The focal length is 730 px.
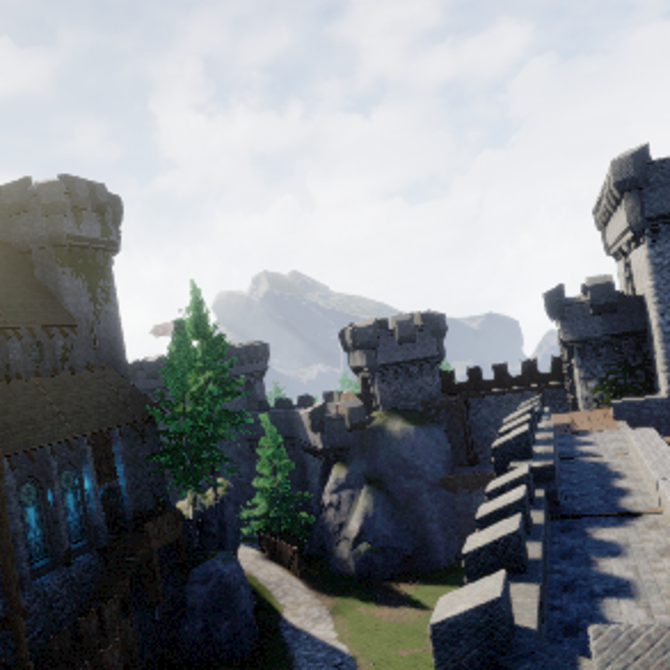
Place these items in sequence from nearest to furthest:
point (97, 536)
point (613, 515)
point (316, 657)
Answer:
point (613, 515)
point (97, 536)
point (316, 657)

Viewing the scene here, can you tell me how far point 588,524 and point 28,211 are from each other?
33344mm

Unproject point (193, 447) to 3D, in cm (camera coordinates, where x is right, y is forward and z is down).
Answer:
(-795, 3933, 623)

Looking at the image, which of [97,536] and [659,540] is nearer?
[659,540]

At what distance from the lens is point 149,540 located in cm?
3422

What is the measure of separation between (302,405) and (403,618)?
31752 millimetres

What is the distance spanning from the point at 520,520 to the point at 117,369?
3343 cm

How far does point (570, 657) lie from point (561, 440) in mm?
27684

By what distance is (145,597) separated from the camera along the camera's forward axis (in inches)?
1417

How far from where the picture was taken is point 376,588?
48654 mm

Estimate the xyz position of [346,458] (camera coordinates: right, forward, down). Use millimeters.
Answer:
(485, 56651, 9559)

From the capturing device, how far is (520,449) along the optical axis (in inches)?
1022

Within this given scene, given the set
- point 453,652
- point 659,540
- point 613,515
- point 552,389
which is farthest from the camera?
point 552,389

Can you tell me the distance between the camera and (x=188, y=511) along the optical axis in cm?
4447

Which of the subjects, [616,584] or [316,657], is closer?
[616,584]

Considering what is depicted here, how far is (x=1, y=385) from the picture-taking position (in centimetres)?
3229

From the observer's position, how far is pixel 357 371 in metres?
60.9

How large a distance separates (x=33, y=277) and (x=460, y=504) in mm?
32721

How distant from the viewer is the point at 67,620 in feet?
101

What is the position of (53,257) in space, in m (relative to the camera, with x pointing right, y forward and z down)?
(-16.57, 40.92, -4.56)

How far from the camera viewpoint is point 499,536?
1635 centimetres

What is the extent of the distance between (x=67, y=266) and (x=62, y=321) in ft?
12.6

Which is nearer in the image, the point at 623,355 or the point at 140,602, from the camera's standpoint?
the point at 140,602
